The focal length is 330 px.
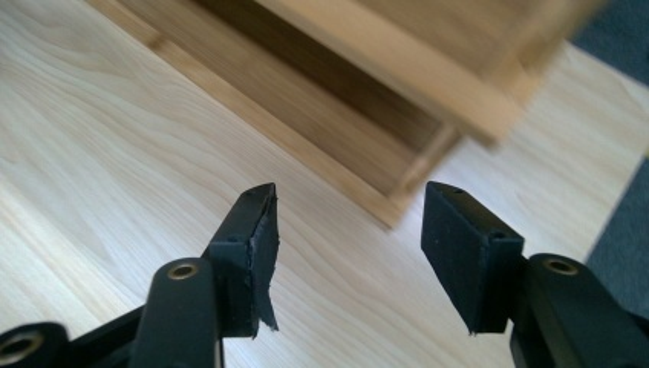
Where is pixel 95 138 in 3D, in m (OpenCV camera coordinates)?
(-0.230, -0.045, 0.332)

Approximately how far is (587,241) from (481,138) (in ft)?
0.86

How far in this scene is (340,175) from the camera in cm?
31.4

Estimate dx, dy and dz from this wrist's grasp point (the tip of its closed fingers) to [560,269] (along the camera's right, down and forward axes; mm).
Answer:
(40, 11, -44)

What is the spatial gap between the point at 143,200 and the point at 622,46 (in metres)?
1.70

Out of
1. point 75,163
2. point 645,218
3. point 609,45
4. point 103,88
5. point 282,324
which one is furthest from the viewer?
point 609,45

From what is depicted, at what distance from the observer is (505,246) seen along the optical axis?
70 mm

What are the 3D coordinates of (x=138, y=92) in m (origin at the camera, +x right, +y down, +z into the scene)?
(-0.195, -0.096, 0.348)

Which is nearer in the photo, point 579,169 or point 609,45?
point 579,169

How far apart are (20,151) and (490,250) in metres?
0.43

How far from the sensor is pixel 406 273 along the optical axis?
0.30 meters

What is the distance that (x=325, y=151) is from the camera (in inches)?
12.79

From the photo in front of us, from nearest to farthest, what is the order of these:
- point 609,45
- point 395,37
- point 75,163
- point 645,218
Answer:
point 395,37 → point 75,163 → point 645,218 → point 609,45

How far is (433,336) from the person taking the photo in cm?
28.2

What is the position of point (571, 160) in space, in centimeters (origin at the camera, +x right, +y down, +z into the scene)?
(24.6, -2.3, 32.8)

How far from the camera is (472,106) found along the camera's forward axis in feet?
0.43

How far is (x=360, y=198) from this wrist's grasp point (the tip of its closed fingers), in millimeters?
196

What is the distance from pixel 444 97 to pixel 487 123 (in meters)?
0.02

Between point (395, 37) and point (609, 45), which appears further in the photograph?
point (609, 45)

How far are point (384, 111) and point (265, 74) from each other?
131 mm

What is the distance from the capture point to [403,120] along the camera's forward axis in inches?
13.18

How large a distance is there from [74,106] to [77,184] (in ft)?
0.29

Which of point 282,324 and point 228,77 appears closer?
point 282,324

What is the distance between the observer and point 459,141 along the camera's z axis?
0.33m

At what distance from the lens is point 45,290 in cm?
28.9

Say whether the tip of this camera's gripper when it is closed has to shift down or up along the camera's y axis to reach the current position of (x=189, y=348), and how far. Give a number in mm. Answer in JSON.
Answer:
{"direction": "down", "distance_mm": 18}

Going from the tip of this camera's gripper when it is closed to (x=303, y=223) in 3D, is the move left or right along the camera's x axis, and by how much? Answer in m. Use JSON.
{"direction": "left", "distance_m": 0.027}
